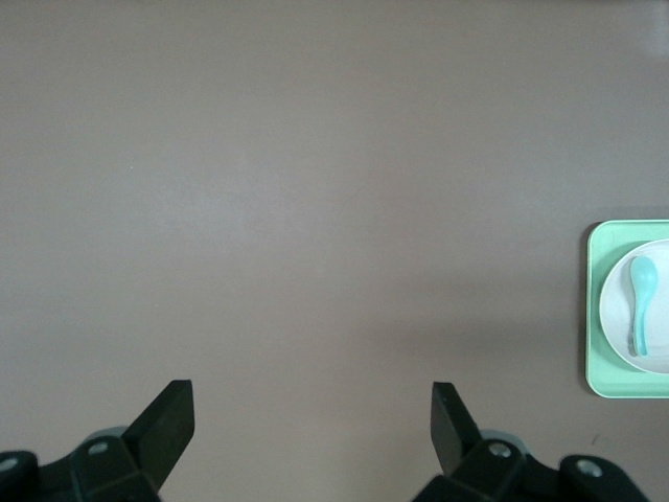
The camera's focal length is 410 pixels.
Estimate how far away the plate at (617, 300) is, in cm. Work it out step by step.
Physical span ≈ 17.3 cm
Opposite edges: (633, 249), (633, 365)
Apparent span = 365 − 249 = 116 px
Distance = focal length × physical span ÷ apparent span = 410 × 17.3 ÷ 116 = 61.1 cm
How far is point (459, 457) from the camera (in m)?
0.12
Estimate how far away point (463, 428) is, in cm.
11.7
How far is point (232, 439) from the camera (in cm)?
62.4
